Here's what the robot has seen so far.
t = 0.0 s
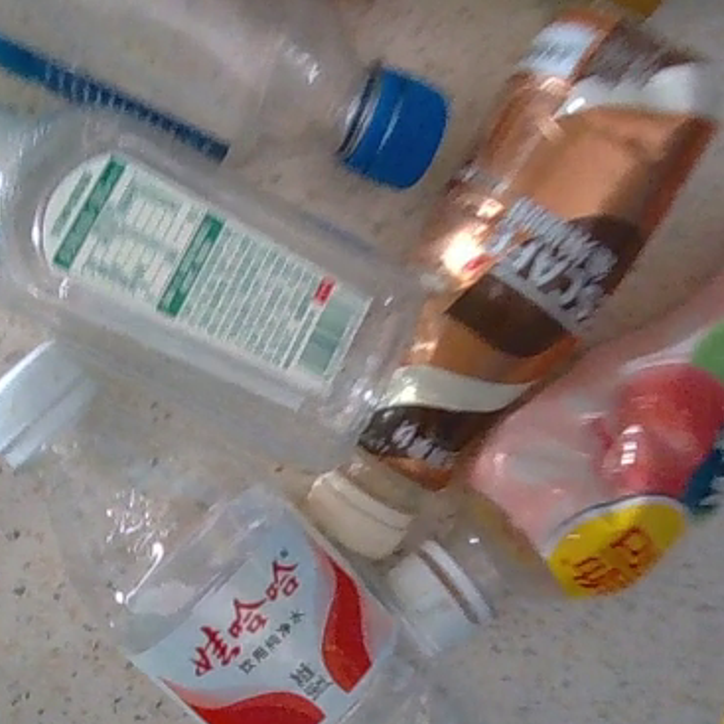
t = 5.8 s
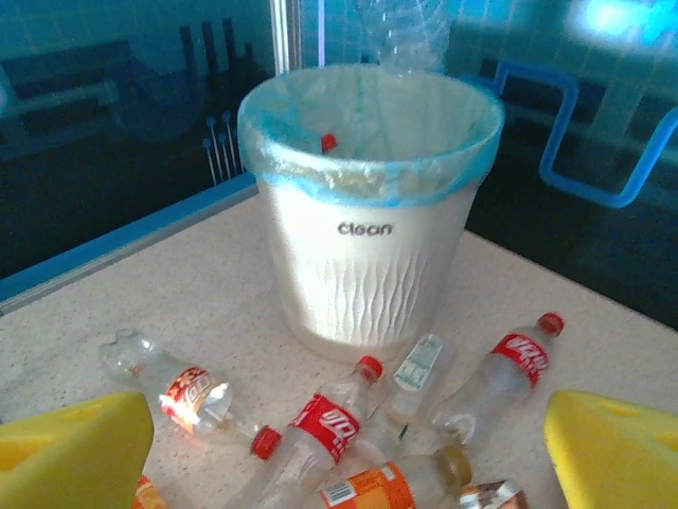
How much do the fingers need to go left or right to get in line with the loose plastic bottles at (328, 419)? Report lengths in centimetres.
left: 1.4 cm
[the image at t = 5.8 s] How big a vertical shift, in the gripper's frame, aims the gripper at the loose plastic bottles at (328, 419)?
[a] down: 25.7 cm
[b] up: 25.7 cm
a
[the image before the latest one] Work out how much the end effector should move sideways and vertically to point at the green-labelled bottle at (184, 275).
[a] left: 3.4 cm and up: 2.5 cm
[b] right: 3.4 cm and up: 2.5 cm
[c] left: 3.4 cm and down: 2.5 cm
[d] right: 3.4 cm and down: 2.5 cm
a
